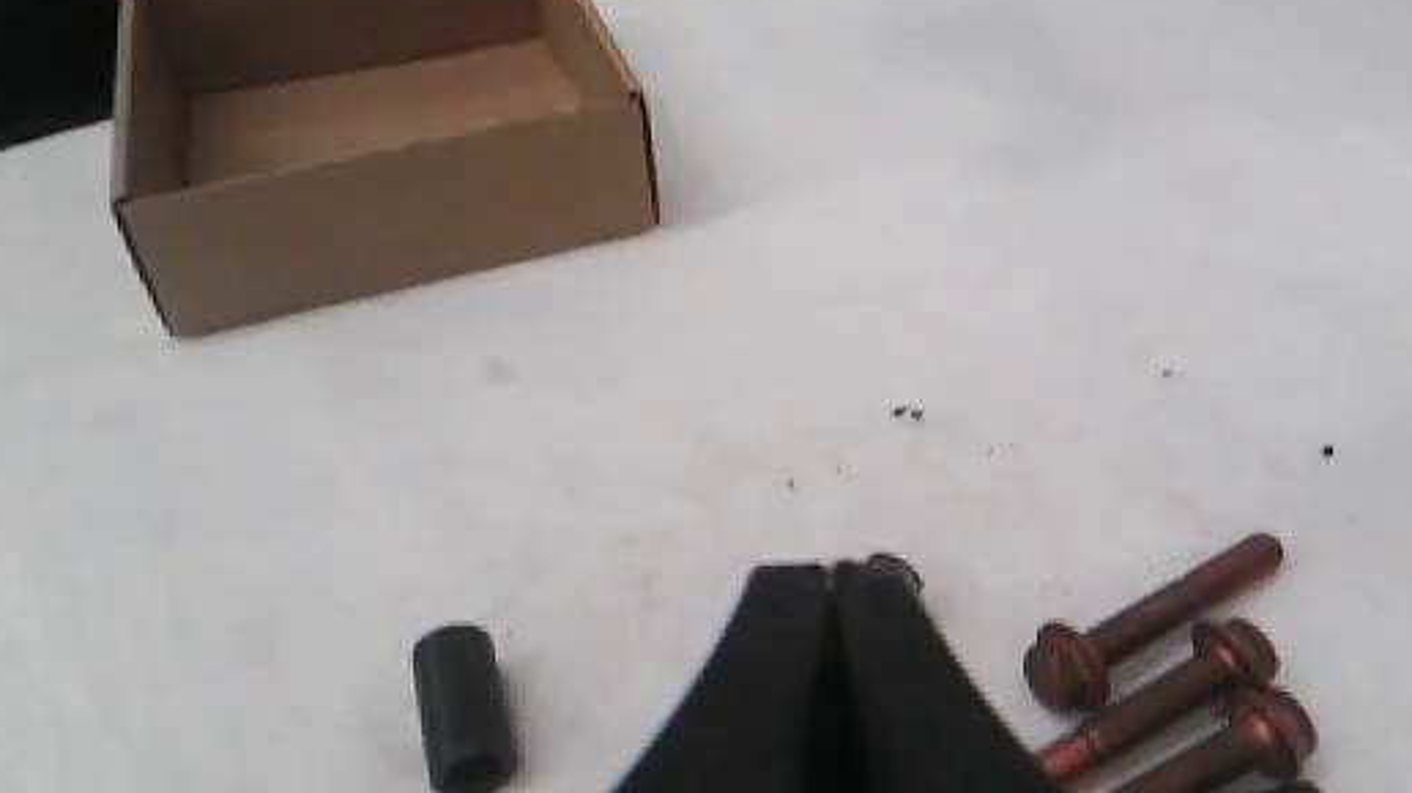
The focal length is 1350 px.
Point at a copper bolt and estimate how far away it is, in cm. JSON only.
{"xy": [1232, 654], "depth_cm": 28.6}
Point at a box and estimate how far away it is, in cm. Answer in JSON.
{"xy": [406, 116], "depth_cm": 48.3}
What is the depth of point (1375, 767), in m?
0.280
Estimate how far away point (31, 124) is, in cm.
51.1
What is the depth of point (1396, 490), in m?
0.339
